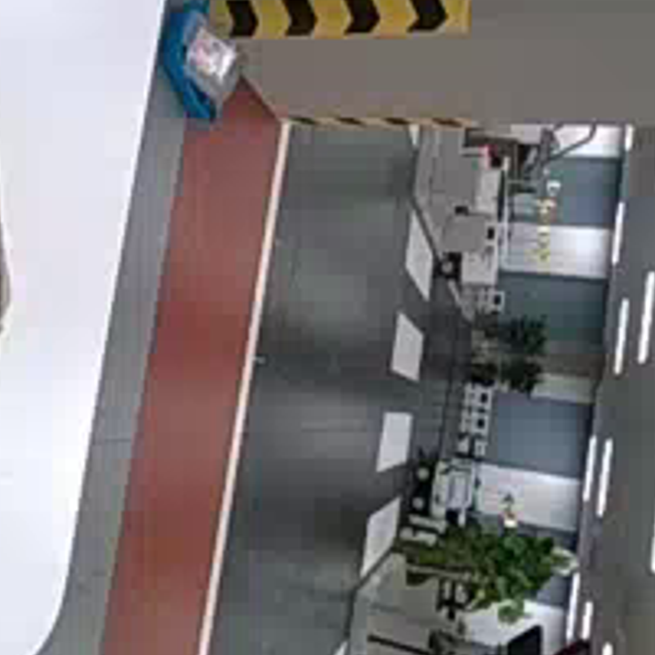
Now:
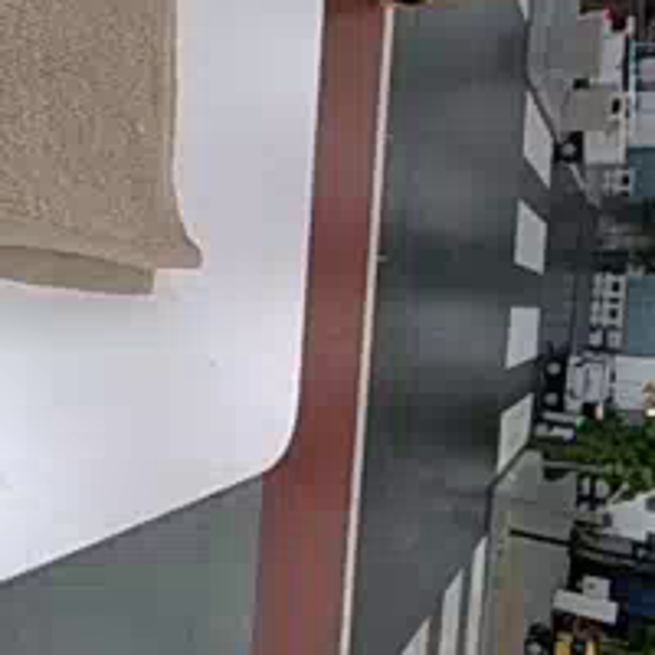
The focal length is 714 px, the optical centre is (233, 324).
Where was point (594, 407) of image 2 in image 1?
[457, 514]
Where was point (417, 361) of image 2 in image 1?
[287, 457]
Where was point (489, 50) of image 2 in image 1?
[380, 172]
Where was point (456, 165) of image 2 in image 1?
[341, 273]
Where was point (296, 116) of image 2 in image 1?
[94, 273]
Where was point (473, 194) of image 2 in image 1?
[355, 302]
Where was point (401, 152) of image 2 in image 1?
[288, 256]
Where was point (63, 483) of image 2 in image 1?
out of view
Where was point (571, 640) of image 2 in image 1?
out of view
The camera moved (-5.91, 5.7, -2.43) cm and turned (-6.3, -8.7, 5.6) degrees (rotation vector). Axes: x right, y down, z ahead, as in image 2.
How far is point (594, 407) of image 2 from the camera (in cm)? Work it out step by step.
Match in image 1: (457, 514)
Lens distortion: small
With the camera's turn undone = (457, 514) rotated by (6.3, 8.7, -5.6) degrees = (591, 412)
Disparity in y = 412 − 407 = 5 px, too small to triangulate
Depth ≈ 861.0 cm
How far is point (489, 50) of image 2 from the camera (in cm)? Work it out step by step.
Match in image 1: (380, 172)
Lens distortion: small
With the camera's turn undone = (380, 172) rotated by (6.3, 8.7, -5.6) degrees = (483, 58)
Disparity in y = 58 − 50 = 8 px, too small to triangulate
Depth ≈ 475.0 cm
